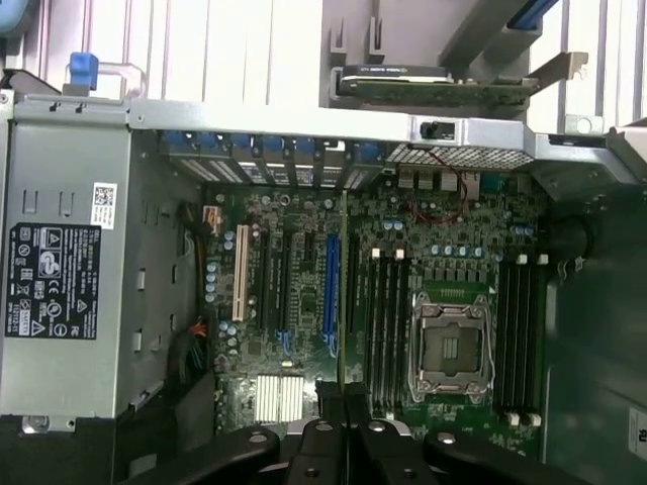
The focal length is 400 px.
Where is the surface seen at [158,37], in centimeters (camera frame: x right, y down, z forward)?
(-16.2, -20.6, 38.8)

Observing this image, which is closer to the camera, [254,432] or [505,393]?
[254,432]

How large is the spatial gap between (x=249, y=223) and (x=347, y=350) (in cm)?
14.9

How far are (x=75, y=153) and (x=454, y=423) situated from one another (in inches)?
14.73

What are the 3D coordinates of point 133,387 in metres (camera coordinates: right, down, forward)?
(-0.116, 0.087, 0.243)

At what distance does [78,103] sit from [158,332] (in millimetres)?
154

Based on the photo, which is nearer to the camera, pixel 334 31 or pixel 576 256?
pixel 576 256

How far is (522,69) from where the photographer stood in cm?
39.7

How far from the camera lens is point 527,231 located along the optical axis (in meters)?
0.371

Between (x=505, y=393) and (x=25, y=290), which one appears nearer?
(x=25, y=290)

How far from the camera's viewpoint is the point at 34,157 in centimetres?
22.0

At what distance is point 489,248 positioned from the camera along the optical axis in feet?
1.236

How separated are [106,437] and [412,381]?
0.835 ft

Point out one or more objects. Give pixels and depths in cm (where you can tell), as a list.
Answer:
- ram (345, 293)
- CPU socket (451, 345): 37.1 cm

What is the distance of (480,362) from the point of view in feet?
1.216

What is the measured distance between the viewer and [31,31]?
0.382m

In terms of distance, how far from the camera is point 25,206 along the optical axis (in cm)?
22.0

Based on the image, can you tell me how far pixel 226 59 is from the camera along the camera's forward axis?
0.390m
